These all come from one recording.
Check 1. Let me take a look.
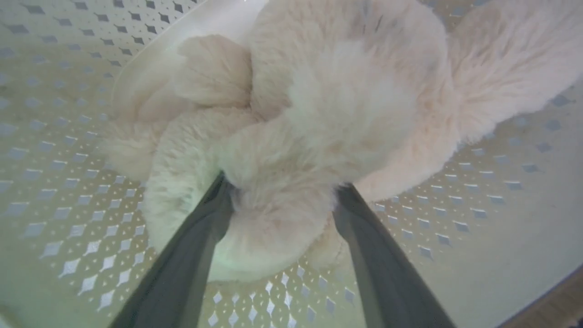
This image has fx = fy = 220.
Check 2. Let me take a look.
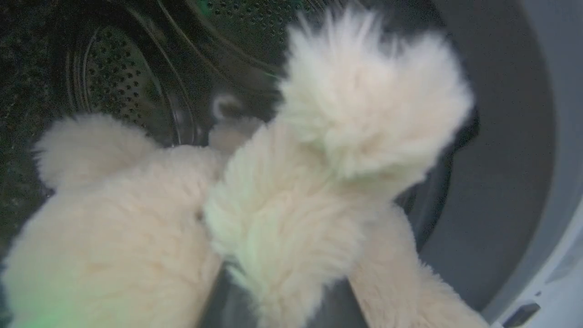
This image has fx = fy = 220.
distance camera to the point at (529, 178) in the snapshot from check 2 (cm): 9.3
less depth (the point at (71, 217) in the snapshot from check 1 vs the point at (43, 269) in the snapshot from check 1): point at (43, 269) in the snapshot from check 1
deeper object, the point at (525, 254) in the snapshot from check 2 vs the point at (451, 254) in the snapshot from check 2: point at (451, 254) in the snapshot from check 2
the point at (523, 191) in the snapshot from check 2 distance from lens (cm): 9.7
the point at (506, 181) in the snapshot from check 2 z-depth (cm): 10.4
